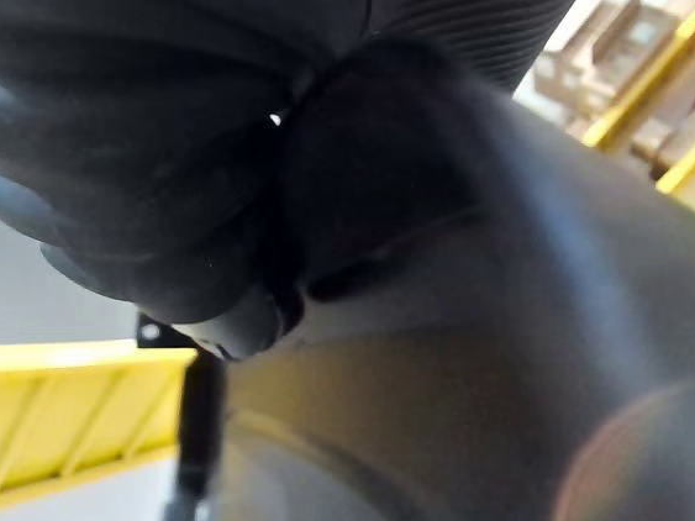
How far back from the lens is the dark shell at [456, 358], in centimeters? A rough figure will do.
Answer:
9 cm
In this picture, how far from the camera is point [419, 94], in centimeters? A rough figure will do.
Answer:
7 cm
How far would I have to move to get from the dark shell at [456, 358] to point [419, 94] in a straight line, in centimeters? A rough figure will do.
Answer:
6 cm
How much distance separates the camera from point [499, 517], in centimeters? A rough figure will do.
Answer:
7 cm
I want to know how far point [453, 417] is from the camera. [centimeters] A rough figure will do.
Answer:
9 cm
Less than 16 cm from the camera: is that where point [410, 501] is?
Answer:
Yes
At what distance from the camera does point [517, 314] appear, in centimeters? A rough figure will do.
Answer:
8 cm
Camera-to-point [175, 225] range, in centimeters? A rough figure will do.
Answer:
7 cm
